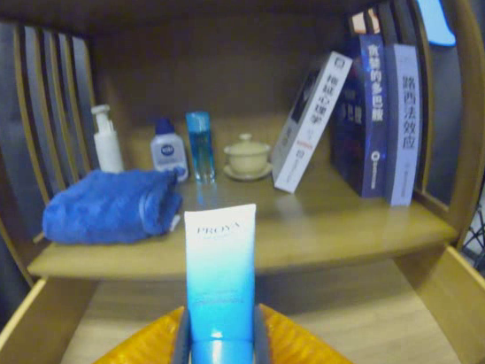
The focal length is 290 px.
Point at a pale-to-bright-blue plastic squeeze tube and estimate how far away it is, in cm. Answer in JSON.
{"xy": [221, 282], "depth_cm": 14.3}
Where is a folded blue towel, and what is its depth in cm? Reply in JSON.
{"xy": [110, 207], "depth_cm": 32.2}
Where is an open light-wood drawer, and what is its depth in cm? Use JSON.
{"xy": [358, 314], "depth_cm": 32.0}
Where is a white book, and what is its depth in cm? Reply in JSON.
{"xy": [310, 123], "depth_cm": 39.0}
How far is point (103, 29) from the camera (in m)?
0.432
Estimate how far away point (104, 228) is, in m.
0.321
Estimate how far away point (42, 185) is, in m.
0.347
